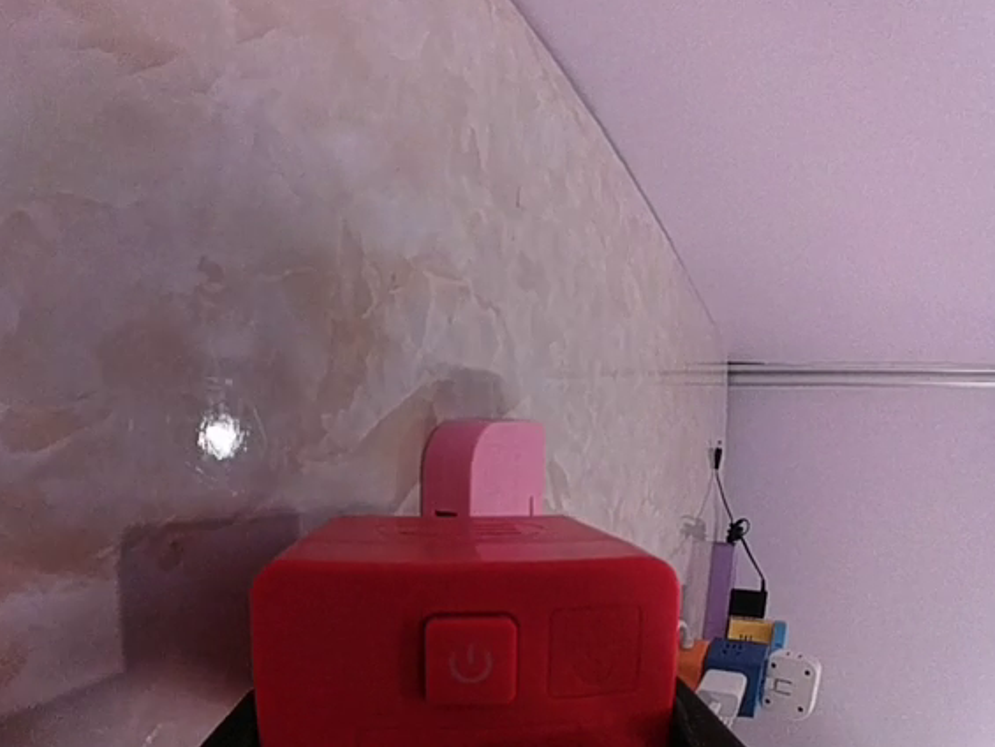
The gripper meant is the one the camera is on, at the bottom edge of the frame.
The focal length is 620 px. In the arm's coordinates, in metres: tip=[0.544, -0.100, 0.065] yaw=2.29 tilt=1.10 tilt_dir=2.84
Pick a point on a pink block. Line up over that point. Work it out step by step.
Pink block: at (483, 465)
Spot straight below the gripper: (251, 653)
Error right in the picture: about 0.071 m
Error up in the picture: about 0.036 m
Picture right, in the arm's axes = (cos(yaw), sin(yaw)) = (cos(2.29), sin(2.29)) = (-0.659, 0.752)
Picture up, in the arm's axes = (-sin(yaw), cos(yaw)) = (-0.752, -0.659)
Move = error right * picture right + error up * picture up = 0.071 * (-0.659, 0.752) + 0.036 * (-0.752, -0.659) = (-0.074, 0.030) m
New position = tip + move = (0.544, -0.100) + (-0.074, 0.030) = (0.470, -0.070) m
Distance to move = sqrt((-0.074)^2 + 0.030^2) = 0.080 m
Lined up before moving (within 0.02 m)? 0.080 >= 0.02, so no
